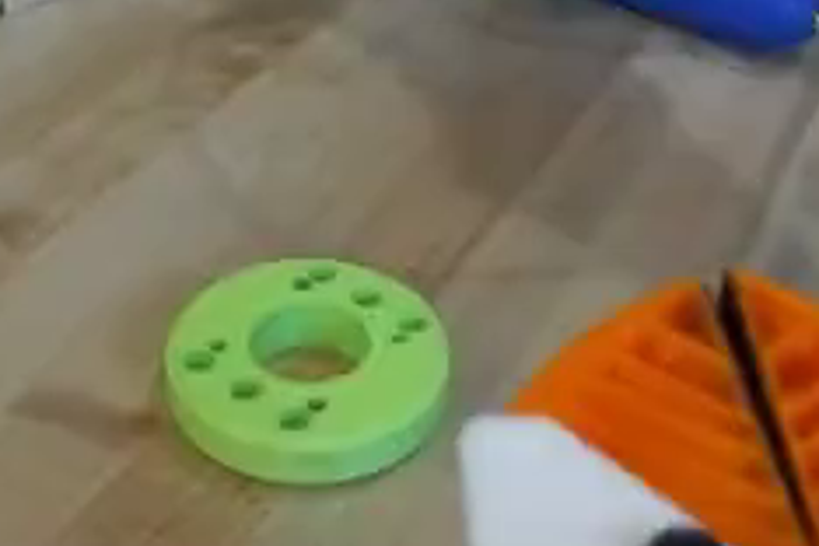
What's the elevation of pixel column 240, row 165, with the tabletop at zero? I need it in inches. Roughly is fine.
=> 0 inches
